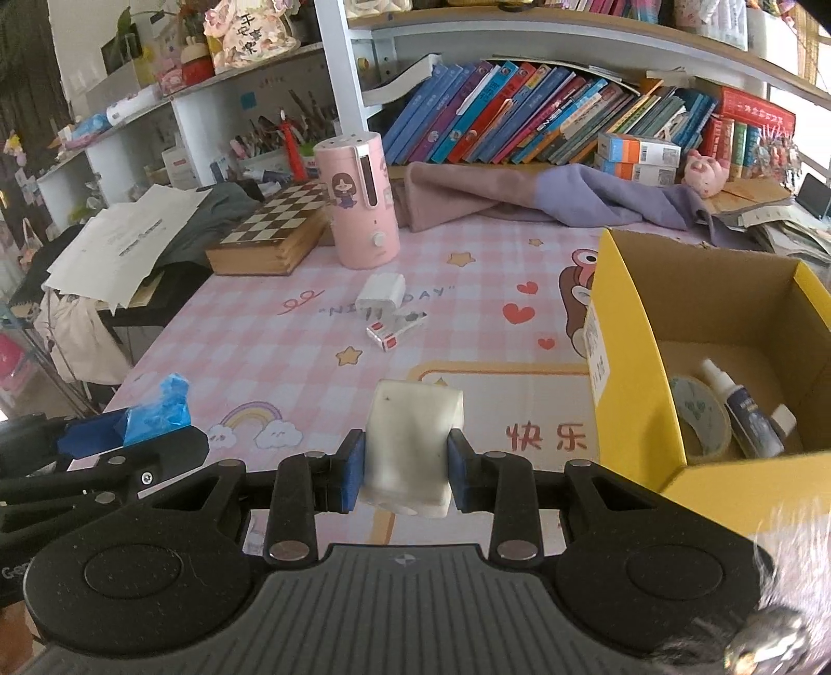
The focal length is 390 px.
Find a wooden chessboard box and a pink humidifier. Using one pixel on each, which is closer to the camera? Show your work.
Wooden chessboard box: pixel (272, 242), depth ≈ 49.1 cm
Pink humidifier: pixel (350, 162), depth ≈ 40.0 cm
Comparison: 40.0 < 49.1
Answer: pink humidifier
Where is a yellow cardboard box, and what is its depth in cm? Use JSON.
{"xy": [670, 306], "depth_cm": 30.3}
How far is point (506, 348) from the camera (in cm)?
36.0
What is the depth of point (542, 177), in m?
0.500
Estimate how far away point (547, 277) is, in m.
0.435
